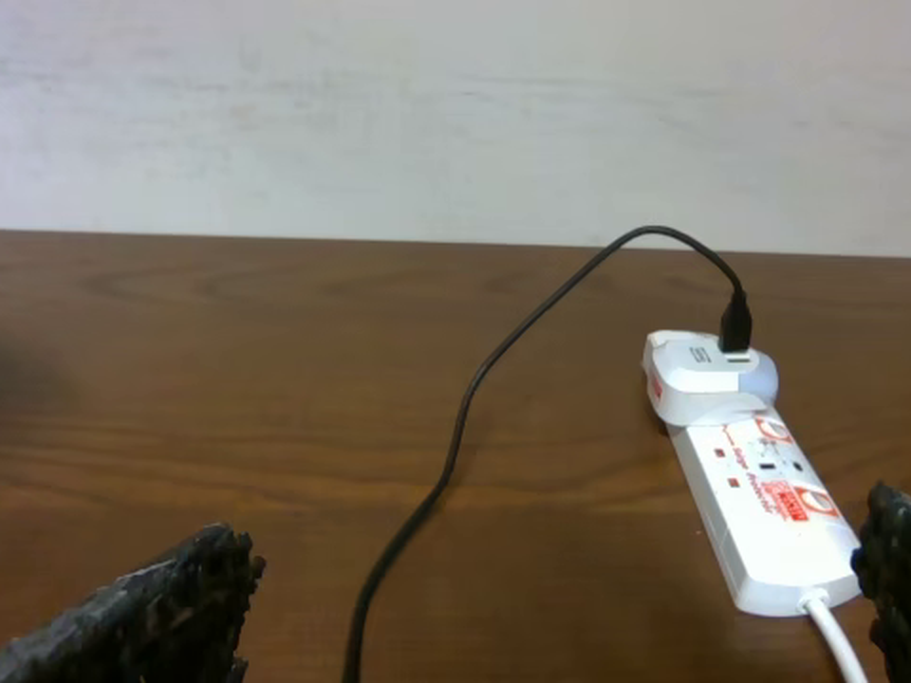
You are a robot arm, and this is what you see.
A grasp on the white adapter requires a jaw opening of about 63 millimeters.
